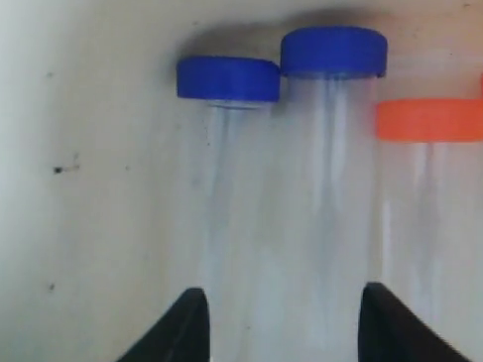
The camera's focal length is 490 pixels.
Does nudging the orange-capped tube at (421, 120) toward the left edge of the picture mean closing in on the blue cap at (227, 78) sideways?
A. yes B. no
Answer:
A
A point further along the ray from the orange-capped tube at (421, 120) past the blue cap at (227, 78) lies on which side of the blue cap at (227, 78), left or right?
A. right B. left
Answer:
B
